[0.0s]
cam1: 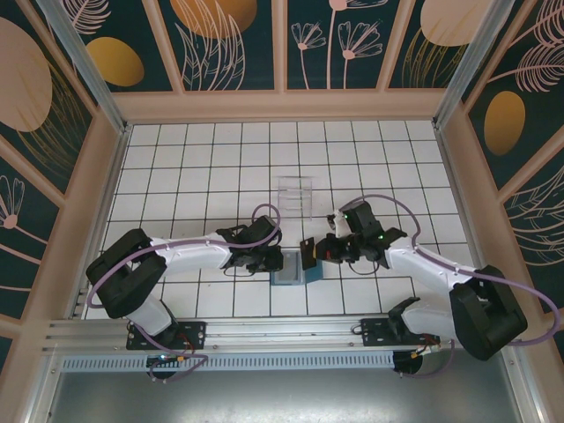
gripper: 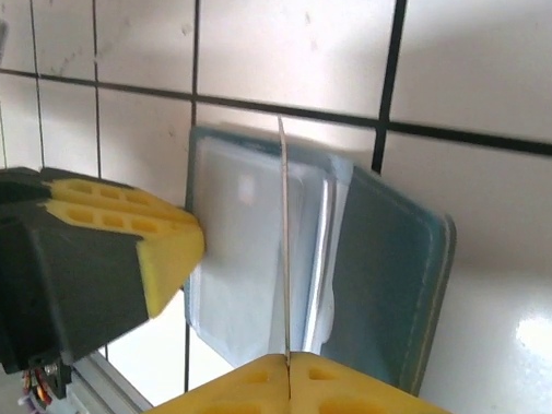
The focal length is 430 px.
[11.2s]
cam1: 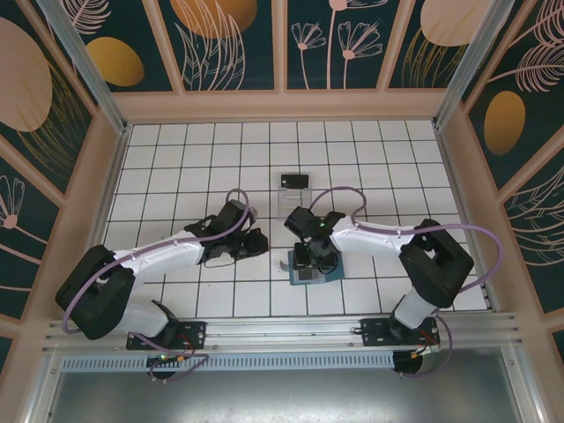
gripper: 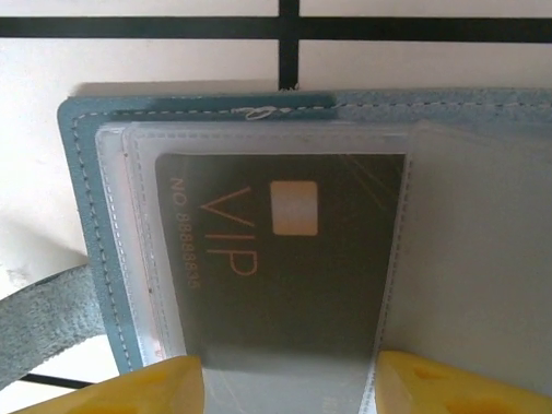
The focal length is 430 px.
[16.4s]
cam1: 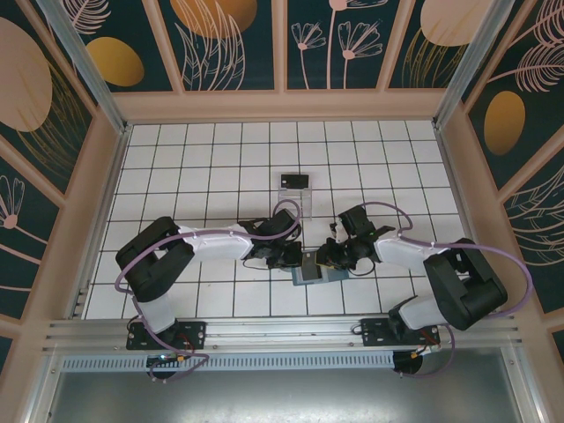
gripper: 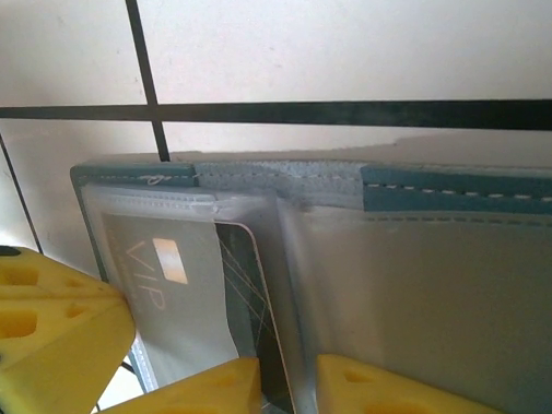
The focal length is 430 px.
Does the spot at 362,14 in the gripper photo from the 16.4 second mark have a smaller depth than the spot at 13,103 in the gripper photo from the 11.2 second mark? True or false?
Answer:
True.
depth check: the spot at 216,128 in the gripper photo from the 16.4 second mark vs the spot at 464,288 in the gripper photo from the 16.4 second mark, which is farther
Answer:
spot at 216,128 in the gripper photo from the 16.4 second mark
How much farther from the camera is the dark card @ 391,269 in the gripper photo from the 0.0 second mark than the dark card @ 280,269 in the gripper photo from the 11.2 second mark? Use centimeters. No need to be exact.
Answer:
4
